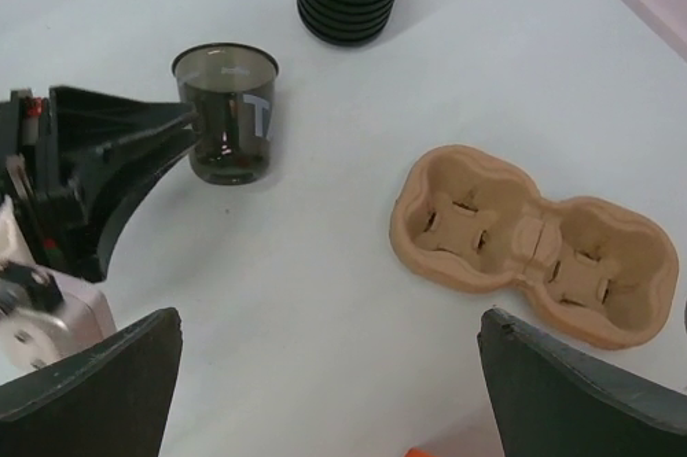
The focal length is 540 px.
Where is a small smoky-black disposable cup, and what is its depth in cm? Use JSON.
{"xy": [227, 110], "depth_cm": 41.3}
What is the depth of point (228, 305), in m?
0.44
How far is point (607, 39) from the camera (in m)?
0.53
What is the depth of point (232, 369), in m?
0.42
